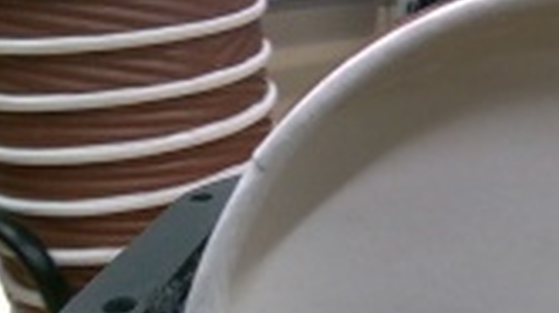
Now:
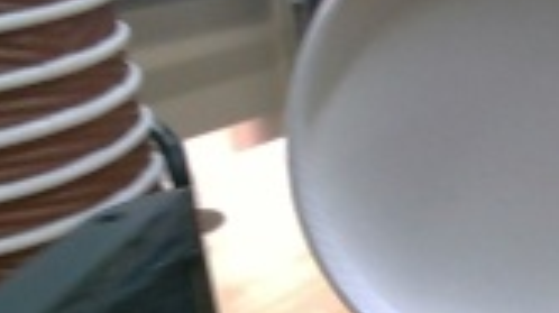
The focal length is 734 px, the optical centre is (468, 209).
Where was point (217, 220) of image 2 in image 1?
hidden
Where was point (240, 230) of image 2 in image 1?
hidden
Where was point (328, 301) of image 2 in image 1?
out of view
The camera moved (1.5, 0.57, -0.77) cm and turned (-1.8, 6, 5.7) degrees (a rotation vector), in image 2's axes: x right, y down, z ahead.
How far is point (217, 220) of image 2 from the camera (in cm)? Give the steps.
Match in image 1: hidden, so can't triangulate
Estimated depth ≈ 49.2 cm
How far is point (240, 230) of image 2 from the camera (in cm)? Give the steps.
Match in image 1: hidden, so can't triangulate
Estimated depth ≈ 47.5 cm
